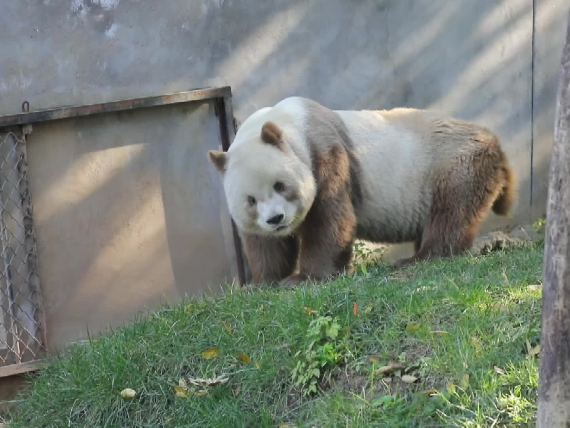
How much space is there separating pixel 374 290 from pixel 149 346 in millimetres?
1535

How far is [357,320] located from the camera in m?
9.38

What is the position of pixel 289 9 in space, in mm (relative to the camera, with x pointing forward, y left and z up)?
(14704, -45, 1874)

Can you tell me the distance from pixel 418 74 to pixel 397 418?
25.0ft

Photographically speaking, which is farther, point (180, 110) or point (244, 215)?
point (180, 110)

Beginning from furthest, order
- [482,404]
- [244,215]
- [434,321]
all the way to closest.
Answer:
[244,215] → [434,321] → [482,404]

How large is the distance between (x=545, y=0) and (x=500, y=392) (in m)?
8.30

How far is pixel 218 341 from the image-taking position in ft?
33.0

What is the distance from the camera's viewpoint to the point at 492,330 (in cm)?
846

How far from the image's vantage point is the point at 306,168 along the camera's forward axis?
12093 millimetres

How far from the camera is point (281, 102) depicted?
526 inches

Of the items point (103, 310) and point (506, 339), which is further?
point (103, 310)

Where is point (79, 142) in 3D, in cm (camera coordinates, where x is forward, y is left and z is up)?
(1425, 183, 64)

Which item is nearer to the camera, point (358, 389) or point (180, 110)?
point (358, 389)

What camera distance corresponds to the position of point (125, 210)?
47.3 ft

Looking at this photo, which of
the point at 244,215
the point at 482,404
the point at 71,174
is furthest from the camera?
the point at 71,174

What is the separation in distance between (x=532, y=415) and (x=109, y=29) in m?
7.85

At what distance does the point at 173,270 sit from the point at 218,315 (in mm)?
3998

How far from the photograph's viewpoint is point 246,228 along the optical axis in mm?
12224

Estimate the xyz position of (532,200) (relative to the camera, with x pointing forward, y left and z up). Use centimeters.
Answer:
(1564, -243, 13)

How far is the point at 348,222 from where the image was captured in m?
12.5

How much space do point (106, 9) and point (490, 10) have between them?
3663 millimetres

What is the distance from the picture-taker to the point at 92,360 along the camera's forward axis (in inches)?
415
